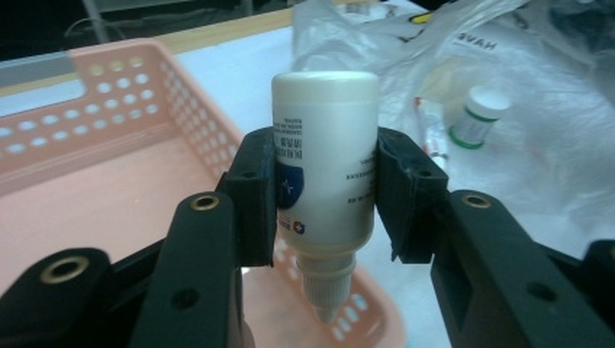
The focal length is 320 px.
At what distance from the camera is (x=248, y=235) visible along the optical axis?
0.078 metres

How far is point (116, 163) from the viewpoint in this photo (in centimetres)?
27.2

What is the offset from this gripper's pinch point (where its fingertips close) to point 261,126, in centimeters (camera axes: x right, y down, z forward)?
(-5.2, -4.4, 21.4)

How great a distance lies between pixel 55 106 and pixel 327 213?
264 millimetres

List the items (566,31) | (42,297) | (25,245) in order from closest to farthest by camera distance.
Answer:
(42,297) → (25,245) → (566,31)

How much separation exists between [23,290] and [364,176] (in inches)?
2.86

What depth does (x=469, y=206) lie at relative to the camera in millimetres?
68

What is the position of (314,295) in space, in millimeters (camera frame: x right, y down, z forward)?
(2, 38, 100)

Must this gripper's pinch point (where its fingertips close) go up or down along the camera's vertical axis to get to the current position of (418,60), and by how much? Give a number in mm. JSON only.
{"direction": "up", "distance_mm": 81}

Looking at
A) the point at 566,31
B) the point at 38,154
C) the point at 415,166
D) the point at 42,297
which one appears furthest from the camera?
the point at 566,31

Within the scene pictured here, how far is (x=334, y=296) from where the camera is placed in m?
0.098

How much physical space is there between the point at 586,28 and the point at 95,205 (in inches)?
17.35

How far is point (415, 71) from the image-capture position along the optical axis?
0.235 metres

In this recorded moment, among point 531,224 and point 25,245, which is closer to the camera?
point 25,245

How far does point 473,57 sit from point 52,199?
0.498 m

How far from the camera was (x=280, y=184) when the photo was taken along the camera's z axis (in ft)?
0.309

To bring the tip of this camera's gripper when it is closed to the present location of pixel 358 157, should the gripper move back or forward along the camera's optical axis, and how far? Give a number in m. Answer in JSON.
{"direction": "back", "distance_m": 0.026}

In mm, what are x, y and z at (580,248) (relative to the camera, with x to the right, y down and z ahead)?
(233, 63, 267)

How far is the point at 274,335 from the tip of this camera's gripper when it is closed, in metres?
0.141

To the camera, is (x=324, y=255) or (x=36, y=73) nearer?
(x=324, y=255)

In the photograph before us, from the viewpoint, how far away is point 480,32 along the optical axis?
45.0 cm

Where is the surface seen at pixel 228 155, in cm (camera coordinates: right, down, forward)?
(-5.4, -1.3, 21.6)

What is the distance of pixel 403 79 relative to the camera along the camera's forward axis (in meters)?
0.240

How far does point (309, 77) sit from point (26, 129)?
27.4 centimetres

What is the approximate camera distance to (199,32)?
0.473 meters

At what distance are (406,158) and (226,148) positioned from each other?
158mm
